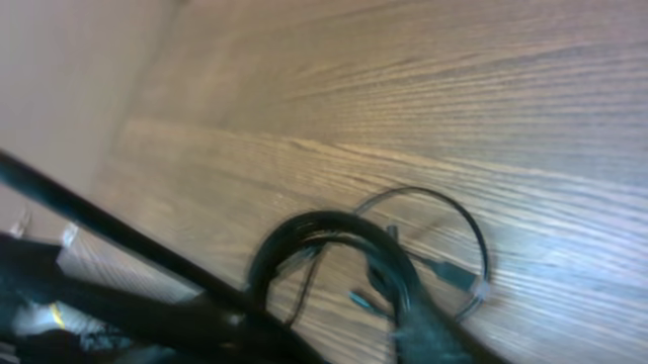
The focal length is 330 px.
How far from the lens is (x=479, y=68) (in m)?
0.333

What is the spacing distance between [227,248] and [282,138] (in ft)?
0.587

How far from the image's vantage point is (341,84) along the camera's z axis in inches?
17.53

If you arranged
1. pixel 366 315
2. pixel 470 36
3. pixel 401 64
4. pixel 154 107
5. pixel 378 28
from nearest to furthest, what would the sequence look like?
pixel 366 315 < pixel 470 36 < pixel 401 64 < pixel 378 28 < pixel 154 107

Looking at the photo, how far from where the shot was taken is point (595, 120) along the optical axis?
259 mm

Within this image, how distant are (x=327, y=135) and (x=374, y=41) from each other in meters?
0.141

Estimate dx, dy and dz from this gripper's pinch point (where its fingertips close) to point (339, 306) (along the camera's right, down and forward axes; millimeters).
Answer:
(19, 96, 244)

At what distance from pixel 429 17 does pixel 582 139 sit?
225mm

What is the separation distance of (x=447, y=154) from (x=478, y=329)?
0.519ft

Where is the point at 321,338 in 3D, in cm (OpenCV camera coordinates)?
(0.0, 16.3, 33.9)

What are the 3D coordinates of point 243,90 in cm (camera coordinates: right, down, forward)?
(-14.0, -16.2, 59.2)

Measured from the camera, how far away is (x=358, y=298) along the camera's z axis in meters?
0.330

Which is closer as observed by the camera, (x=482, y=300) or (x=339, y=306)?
(x=482, y=300)

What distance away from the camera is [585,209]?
0.803 ft

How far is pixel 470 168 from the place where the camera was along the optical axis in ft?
1.005

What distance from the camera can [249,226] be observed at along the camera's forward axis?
462 millimetres

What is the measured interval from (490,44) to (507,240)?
0.659 ft

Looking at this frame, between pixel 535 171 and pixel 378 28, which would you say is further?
pixel 378 28

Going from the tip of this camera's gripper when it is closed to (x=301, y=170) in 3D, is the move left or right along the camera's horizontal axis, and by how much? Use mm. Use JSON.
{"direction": "left", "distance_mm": 27}

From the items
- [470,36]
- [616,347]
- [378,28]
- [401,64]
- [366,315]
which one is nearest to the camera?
[616,347]

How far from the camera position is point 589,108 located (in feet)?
0.867

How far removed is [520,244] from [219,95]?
0.566 meters

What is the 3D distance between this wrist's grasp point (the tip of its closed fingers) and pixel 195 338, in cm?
3.8

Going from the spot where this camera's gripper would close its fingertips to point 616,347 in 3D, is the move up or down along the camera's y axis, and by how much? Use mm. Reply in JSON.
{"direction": "down", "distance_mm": 74}

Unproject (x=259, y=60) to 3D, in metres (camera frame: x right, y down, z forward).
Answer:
(-0.112, -0.218, 0.594)

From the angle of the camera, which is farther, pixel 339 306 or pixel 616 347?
pixel 339 306

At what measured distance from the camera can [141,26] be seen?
87.9cm
